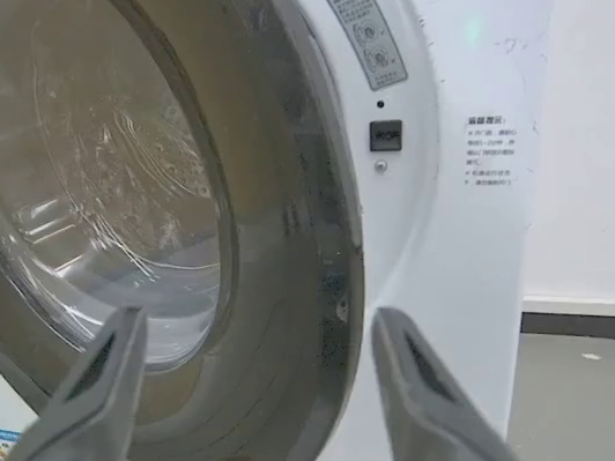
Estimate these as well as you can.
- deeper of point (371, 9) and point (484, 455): Point (371, 9)
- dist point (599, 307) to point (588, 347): 0.067 m
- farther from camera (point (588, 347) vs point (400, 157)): Point (588, 347)
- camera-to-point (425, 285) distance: 0.436 m
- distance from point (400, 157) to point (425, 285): 0.098 m
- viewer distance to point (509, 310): 0.427 m
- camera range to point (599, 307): 0.948 m
